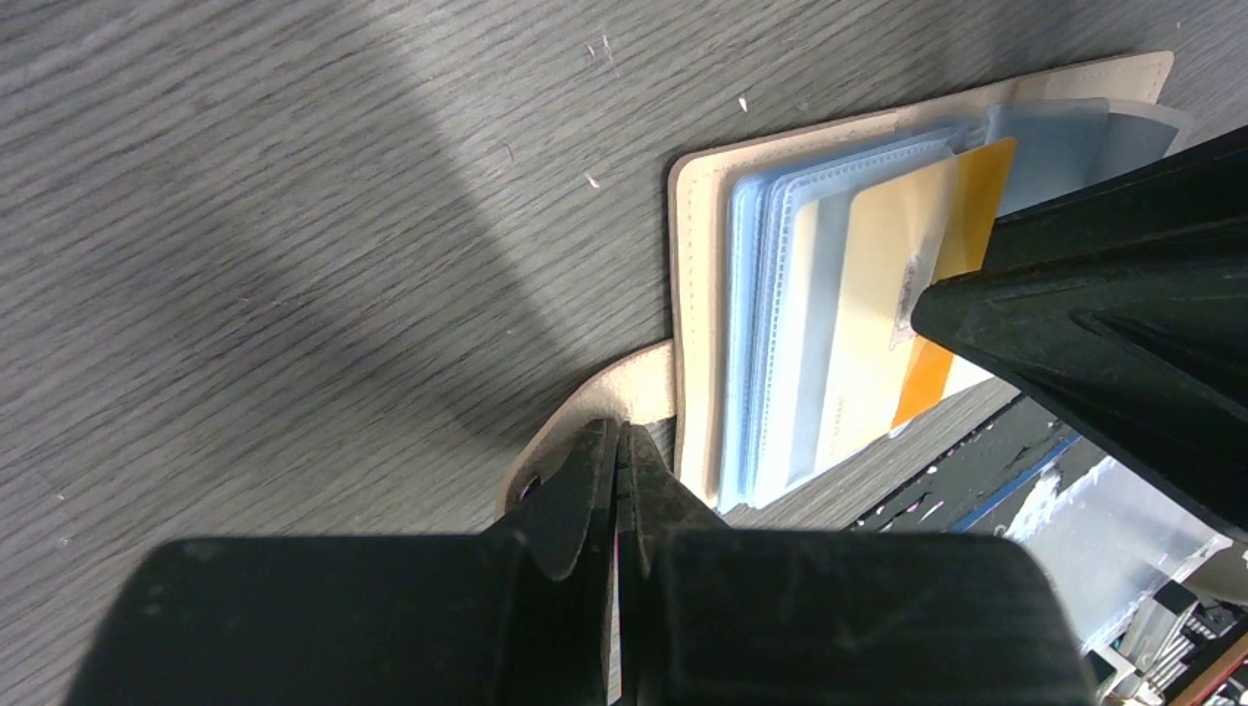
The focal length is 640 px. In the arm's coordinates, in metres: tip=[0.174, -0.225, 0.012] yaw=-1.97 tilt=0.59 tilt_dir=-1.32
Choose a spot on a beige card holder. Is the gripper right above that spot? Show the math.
Beige card holder: at (661, 383)
Spot straight below the gripper: (605, 427)
Offset right in the image ≈ 0.014 m
Offset up in the image ≈ 0.009 m
Image right, in the arm's axes = (cos(yaw), sin(yaw)) = (cos(-1.97), sin(-1.97)) = (-0.389, -0.921)
Image up, in the arm's axes = (-sin(yaw), cos(yaw)) = (0.921, -0.389)
Move = offset right × image right + offset up × image up = 0.014 × (-0.389, -0.921) + 0.009 × (0.921, -0.389) = (0.003, -0.016) m
Goal = tip + move = (0.174, -0.225) + (0.003, -0.016) = (0.177, -0.241) m
Distance to move = √(0.003² + (-0.016)²) = 0.016 m
Lined up (within 0.02 m)? 0.016 < 0.02, so yes
